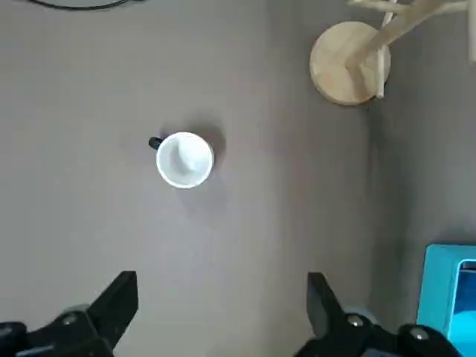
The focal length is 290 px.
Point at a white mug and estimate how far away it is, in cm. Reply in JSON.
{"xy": [184, 155], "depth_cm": 57.8}
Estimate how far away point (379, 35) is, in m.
0.403
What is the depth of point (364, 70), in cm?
54.7
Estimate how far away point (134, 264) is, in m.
0.609
